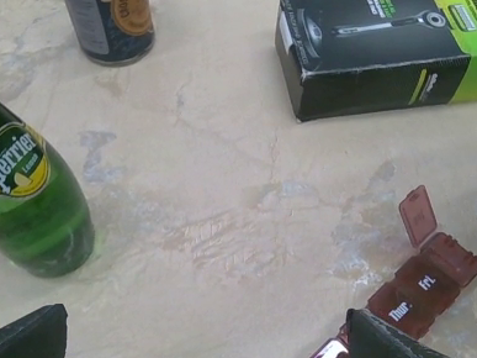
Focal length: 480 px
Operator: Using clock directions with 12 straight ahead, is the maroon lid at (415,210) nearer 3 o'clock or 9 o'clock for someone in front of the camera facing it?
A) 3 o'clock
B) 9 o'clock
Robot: B)
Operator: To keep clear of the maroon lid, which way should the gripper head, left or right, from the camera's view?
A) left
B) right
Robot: A)
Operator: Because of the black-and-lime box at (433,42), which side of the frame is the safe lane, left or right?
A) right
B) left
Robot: B)
